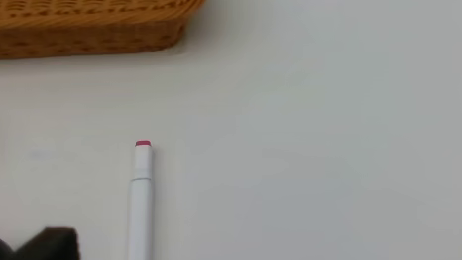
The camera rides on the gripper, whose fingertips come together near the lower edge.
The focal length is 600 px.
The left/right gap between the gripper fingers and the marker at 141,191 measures 90 millimetres to the left.
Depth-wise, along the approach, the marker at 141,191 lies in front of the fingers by 278 millimetres.
